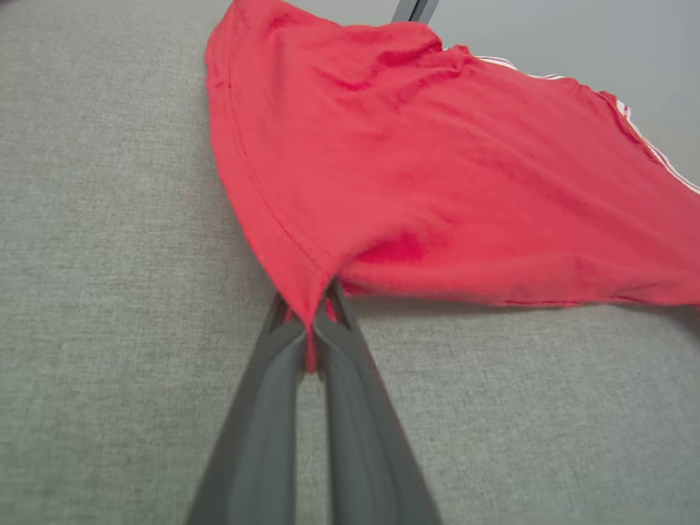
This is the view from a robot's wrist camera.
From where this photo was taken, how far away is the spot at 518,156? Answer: roughly 25 cm
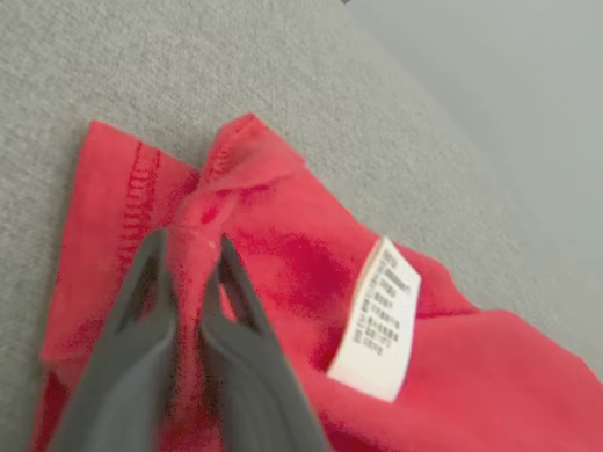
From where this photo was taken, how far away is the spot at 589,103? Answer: roughly 80 cm
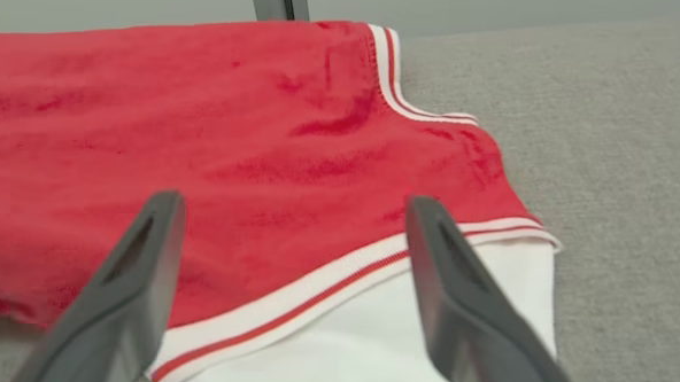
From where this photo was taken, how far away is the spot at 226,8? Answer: roughly 66 cm
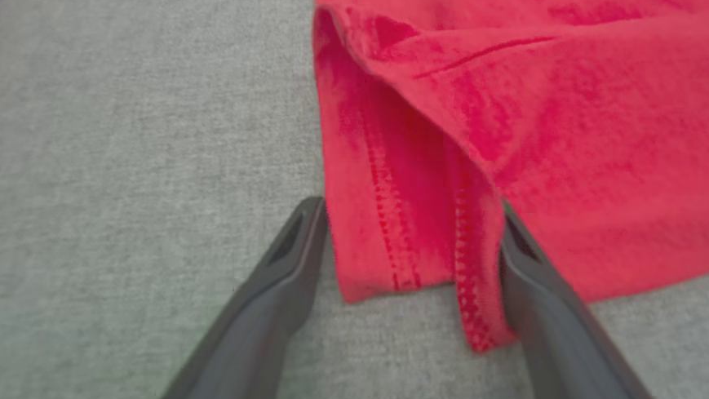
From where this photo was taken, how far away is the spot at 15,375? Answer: roughly 10 cm
